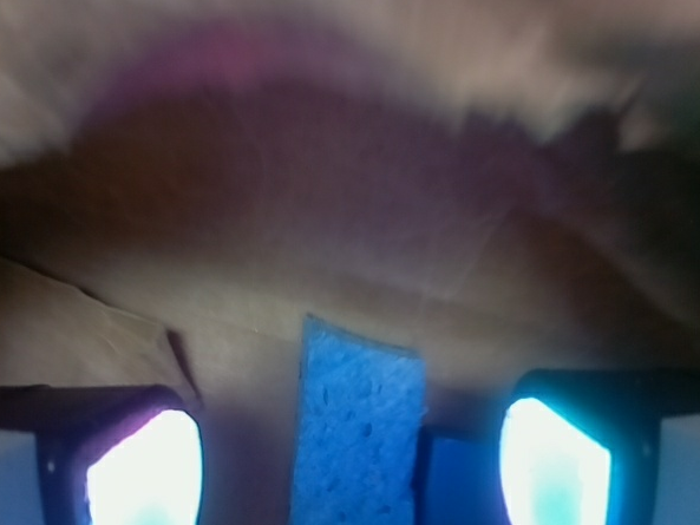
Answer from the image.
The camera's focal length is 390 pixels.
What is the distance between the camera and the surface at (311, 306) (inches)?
4.0 inches
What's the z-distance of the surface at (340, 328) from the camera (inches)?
4.1 inches
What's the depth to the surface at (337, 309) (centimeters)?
10.2 centimeters
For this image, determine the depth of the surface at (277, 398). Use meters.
0.100 meters
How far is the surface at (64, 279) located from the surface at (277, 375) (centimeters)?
6.6 centimeters
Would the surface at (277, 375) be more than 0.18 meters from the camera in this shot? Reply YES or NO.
NO
